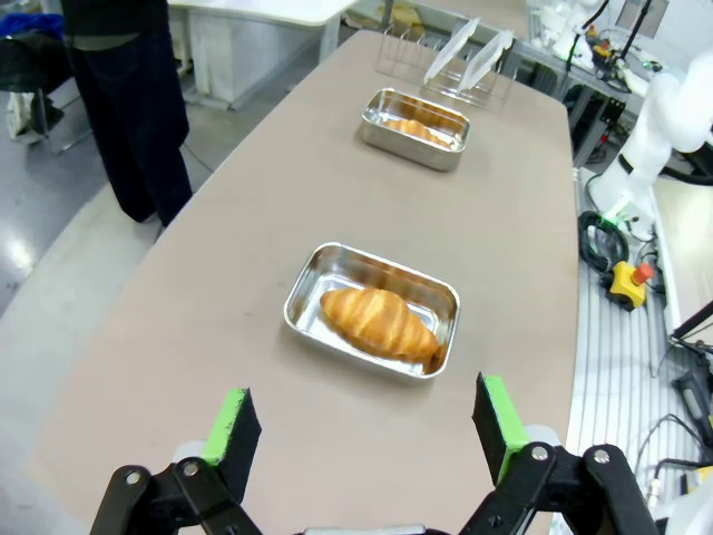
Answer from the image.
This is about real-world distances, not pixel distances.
How far is it from the spot at (20,313) over to the spot at (628,298)? Tell me briefly.
Answer:
Best guess: 206.8 cm.
How far is it from the spot at (155,397) over to the spot at (158,55)? Tell me briefly.
Answer:
Best guess: 78.4 cm.
How far is it from the spot at (269,390) over to the spot at (586,433)? Tell me briefly.
Answer:
Best guess: 54.5 cm.
